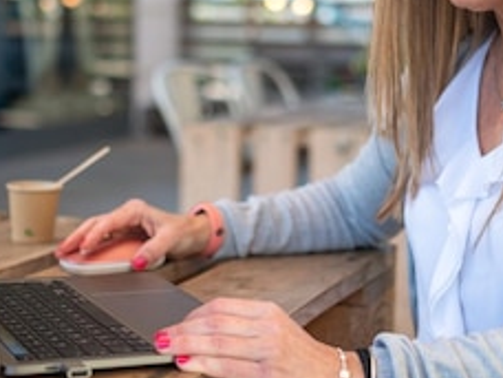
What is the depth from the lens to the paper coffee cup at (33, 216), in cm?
197.1
